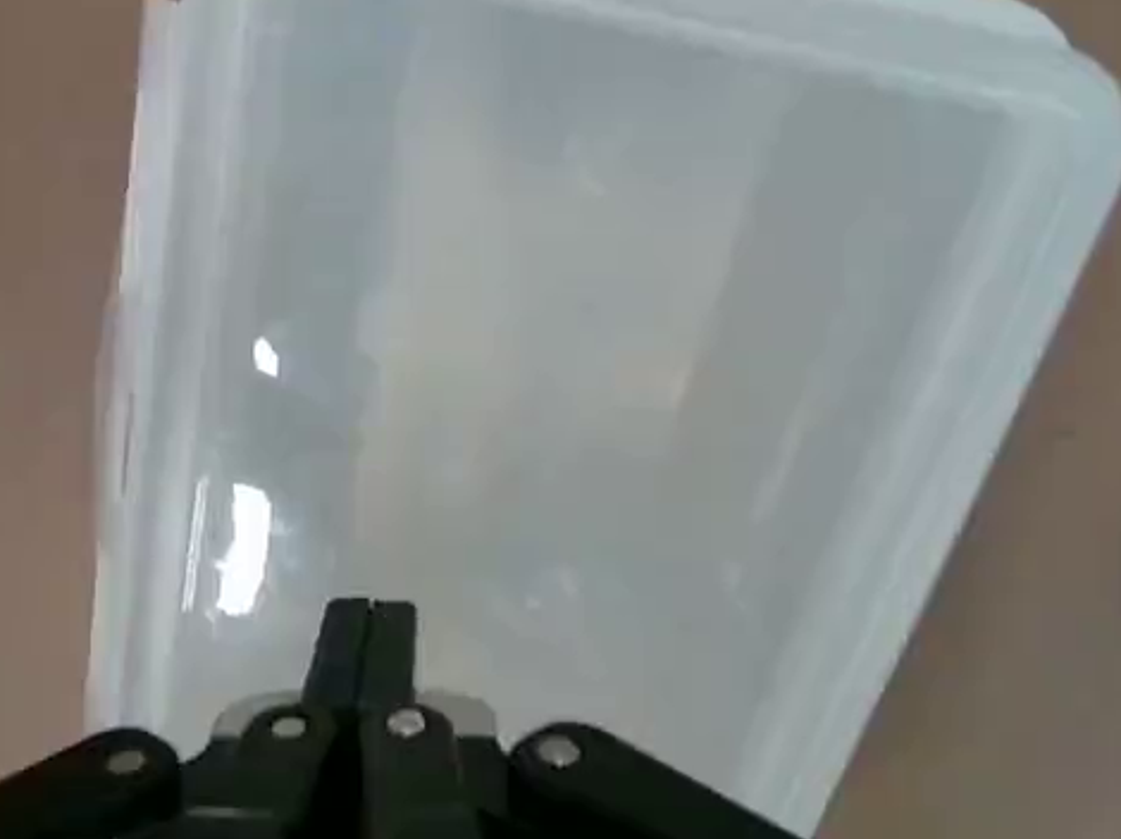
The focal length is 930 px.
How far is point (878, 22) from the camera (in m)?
0.130
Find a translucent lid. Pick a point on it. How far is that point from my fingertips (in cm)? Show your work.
Where the fingertips would meet: pixel (377, 639), depth ≈ 15.6 cm
Translucent lid: pixel (592, 337), depth ≈ 28.6 cm
Ahead = object depth - fingertip depth = 28.6 - 15.6 = 13.0 cm
Right of the fingertips ≈ 6.0 cm
Down from the fingertips ≈ -4.8 cm
Distance = √(ahead² + right² + down²) = √(13.0² + 6.0² + (-4.8)²) = 15.1 cm
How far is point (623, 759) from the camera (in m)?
0.100
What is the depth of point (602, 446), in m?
0.299
